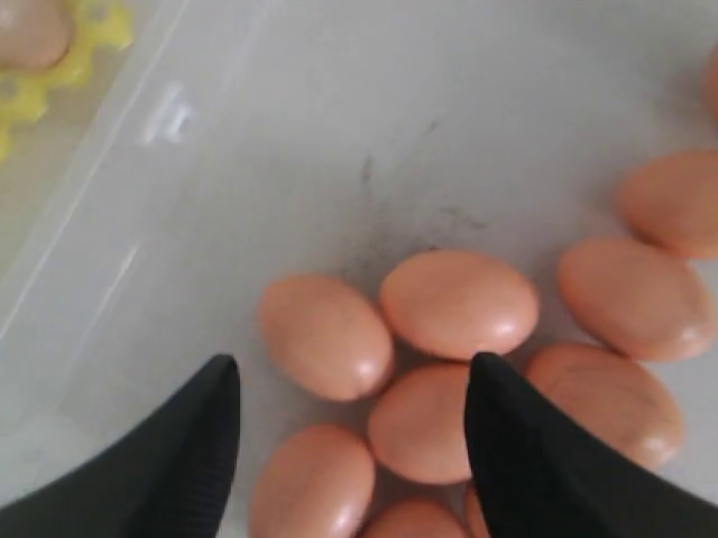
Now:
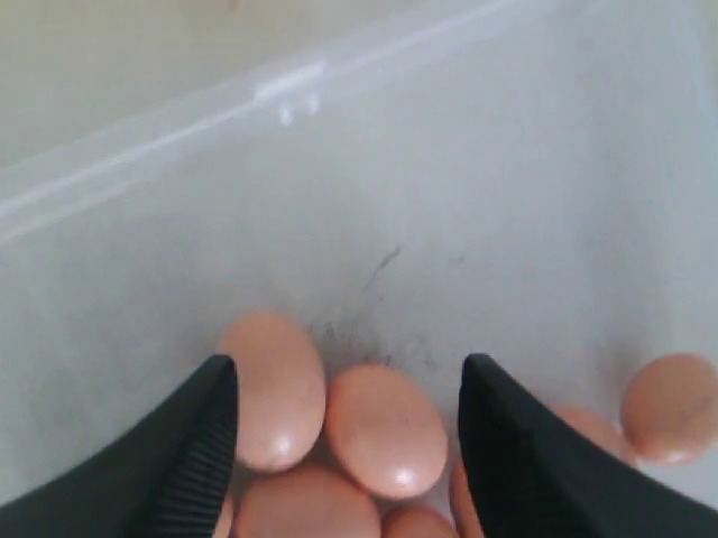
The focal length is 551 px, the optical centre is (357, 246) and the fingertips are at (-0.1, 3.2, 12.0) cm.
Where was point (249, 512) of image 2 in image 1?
[378, 434]
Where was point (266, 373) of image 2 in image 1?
[307, 326]
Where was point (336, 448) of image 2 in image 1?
[417, 347]
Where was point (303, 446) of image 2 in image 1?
[380, 362]
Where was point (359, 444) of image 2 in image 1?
[435, 332]
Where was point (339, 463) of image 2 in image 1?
[428, 355]
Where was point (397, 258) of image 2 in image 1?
[374, 164]
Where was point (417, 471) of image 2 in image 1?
[512, 322]
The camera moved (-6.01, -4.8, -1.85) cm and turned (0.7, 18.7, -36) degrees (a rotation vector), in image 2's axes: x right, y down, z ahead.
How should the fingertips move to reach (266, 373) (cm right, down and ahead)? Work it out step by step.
In image 1: (307, 326)
Lens distortion: small
With the camera's turn undone = (307, 326) rotated by (-0.7, -18.7, 36) degrees = (80, 233)
Disparity in x = 80 - 266 = -186 px
Pixels from centre = 80 - 357 = -277 px
Depth = (focal length * move right - pixels from centre * move ahead) / disparity = (551 * (-6.01) - (-277) * (-1.85)) / (-186) = (-3311.51 - 512.45) / (-186) = -3823.96 / (-186) = 20.6 cm
Right of the camera = (x - centre x) * depth / focal length = (266 - 357) * 20.6 / 551 = -3.4 cm
Down from the camera = (y - centre y) * depth / focal length = (373 - 246) * 20.6 / 551 = 4.7 cm
Offset = (right, down, depth) - fingertips = (-3.4, 4.7, 20.6) - (-0.1, 3.2, 12.0) = (-3.3, 1.5, 8.6) cm
Would closing now pinch that exact spot? no
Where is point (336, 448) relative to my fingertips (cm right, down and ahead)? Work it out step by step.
In image 1: (417, 347)
Lens distortion: small
With the camera's turn undone = (417, 347) rotated by (-0.7, -18.7, 36) degrees = (170, 317)
Disparity in x = 170 - 336 = -166 px
Pixels from centre = 170 - 357 = -187 px
Depth = (focal length * move right - pixels from centre * move ahead) / disparity = (551 * (-6.01) - (-187) * (-1.85)) / (-166) = (-3311.51 - 345.95) / (-166) = -3657.46 / (-166) = 22.0 cm
Right of the camera = (x - centre x) * depth / focal length = (336 - 357) * 22.0 / 551 = -0.8 cm
Down from the camera = (y - centre y) * depth / focal length = (448 - 246) * 22.0 / 551 = 8.1 cm
Offset = (right, down, depth) - fingertips = (-0.8, 8.1, 22.0) - (-0.1, 3.2, 12.0) = (-0.7, 4.9, 10.0) cm
Would closing now pinch that exact spot? no
